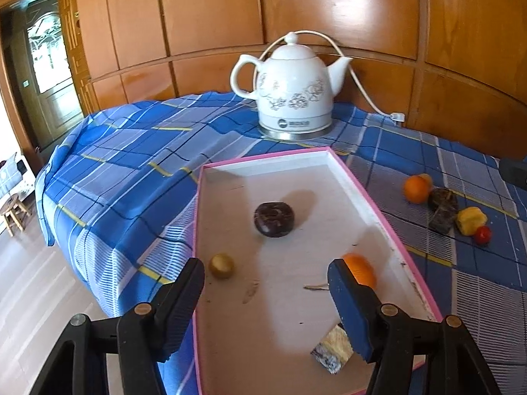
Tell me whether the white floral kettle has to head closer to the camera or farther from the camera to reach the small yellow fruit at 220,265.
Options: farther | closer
closer
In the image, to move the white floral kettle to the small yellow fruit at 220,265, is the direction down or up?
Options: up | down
down
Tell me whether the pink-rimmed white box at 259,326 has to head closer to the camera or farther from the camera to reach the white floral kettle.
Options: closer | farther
farther
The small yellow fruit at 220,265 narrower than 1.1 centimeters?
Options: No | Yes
No
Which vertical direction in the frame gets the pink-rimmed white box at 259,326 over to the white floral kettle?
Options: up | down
up
